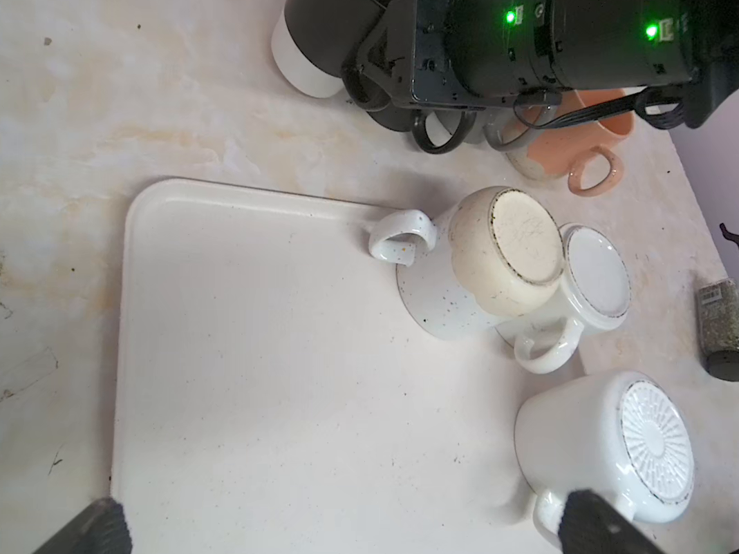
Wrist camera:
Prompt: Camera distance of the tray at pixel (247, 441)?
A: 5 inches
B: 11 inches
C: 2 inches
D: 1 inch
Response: B: 11 inches

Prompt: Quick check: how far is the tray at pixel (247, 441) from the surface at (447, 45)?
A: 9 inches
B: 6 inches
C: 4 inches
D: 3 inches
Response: A: 9 inches

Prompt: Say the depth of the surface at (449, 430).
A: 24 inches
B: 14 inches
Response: B: 14 inches

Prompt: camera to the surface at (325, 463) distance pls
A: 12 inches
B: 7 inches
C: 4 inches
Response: A: 12 inches

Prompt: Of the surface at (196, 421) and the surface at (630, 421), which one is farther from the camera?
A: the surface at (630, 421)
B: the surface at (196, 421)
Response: A: the surface at (630, 421)

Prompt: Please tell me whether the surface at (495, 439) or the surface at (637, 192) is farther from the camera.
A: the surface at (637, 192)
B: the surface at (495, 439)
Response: A: the surface at (637, 192)

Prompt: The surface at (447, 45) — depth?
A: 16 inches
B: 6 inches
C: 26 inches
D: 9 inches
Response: D: 9 inches

